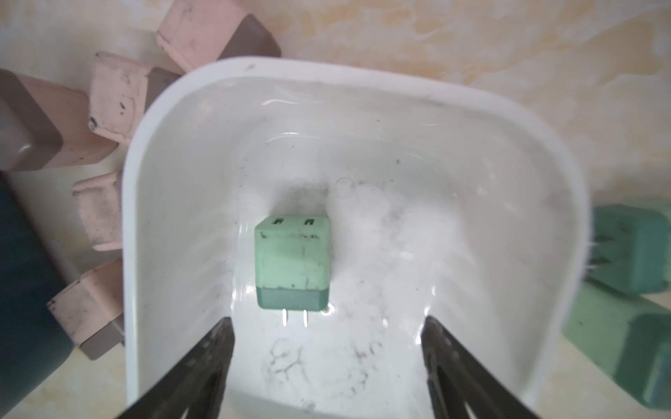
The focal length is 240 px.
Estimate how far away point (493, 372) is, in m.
0.115
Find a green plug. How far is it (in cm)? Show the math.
Location: (292, 239)
Edge pixels: (255, 263), (330, 263)
Span in the image = 330 - 255 = 75 px
Real span ≈ 3.9 cm
Distance from the camera = focal length · real span / span in the image = 240 · 3.9 / 75 = 12.5 cm
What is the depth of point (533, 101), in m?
0.131
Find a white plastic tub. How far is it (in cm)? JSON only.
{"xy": [444, 181], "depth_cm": 14.0}
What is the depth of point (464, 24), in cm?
12.6
